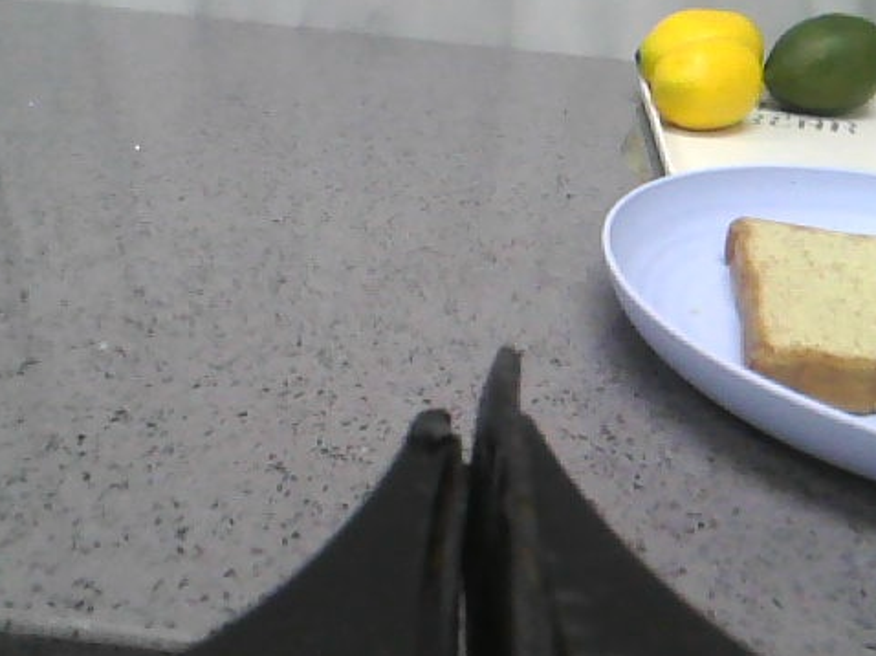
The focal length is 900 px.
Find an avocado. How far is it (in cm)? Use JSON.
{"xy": [825, 66], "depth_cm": 58.9}
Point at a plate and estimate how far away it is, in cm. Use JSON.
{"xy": [667, 226], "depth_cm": 37.4}
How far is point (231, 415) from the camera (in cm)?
26.1
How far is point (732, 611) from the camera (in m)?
0.21
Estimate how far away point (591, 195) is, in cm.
45.4
